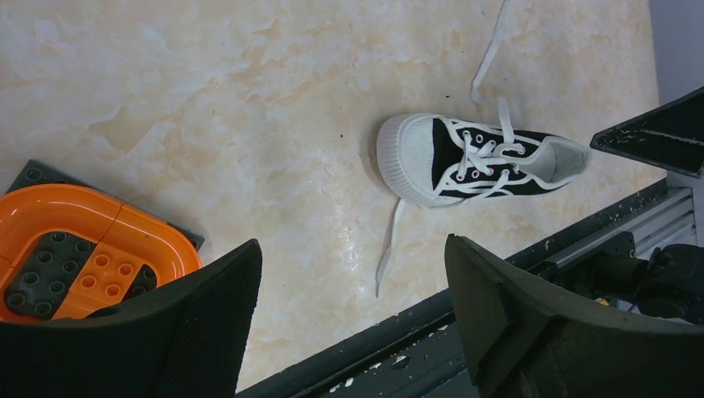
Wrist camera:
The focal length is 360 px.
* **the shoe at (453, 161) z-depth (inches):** 14.2
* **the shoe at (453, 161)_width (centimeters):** 7.7
